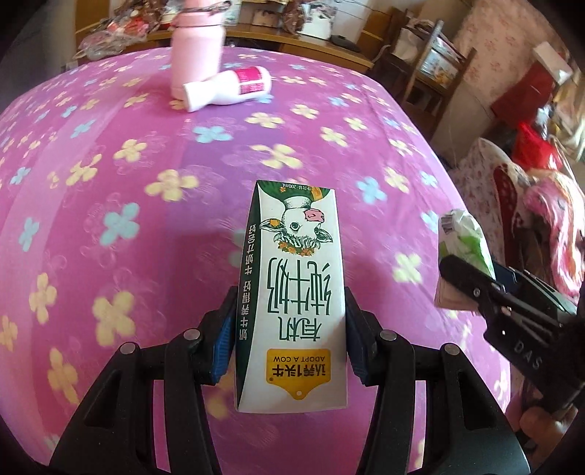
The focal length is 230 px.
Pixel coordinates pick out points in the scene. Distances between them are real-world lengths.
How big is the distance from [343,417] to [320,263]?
0.365 ft

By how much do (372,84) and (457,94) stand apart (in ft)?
3.647

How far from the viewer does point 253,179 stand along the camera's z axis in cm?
19.4

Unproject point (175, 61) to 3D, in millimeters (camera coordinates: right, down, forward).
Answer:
(-143, -223, 188)

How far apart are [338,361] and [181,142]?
231 millimetres

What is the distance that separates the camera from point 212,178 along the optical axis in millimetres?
184

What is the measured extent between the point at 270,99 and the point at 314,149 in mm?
124

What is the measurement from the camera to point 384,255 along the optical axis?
0.189 metres

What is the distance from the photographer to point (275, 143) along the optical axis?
0.751 feet

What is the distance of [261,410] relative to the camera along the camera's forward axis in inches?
2.84

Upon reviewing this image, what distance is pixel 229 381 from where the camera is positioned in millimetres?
112

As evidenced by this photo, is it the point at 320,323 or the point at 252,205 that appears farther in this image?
the point at 252,205

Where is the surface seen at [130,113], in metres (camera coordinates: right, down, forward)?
(-0.211, -0.167, 0.208)

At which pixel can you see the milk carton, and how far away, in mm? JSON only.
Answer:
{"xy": [293, 292], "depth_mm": 95}

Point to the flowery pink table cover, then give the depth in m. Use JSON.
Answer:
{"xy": [146, 205], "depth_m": 0.155}

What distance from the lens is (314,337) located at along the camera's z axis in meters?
0.087

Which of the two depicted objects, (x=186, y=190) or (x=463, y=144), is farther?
(x=463, y=144)

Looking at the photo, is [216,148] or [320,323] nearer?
[320,323]

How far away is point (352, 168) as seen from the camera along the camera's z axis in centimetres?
24.1
